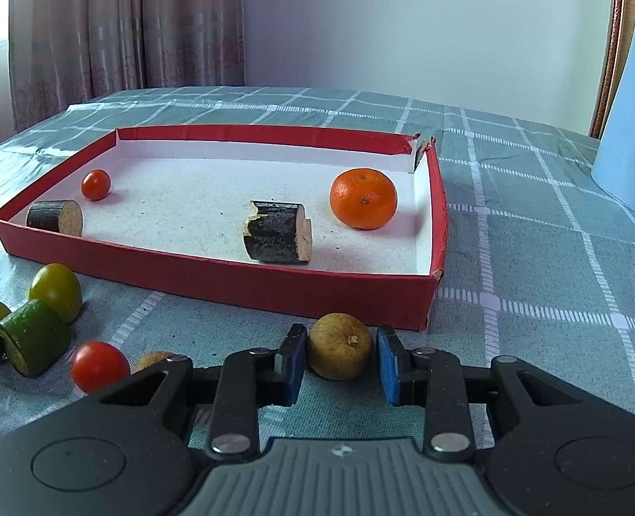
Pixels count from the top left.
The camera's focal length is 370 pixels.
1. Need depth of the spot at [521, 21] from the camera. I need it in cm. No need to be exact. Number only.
75
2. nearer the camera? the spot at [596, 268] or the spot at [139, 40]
spot at [596, 268]
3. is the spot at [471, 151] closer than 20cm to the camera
No
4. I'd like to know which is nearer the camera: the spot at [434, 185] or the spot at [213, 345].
spot at [213, 345]
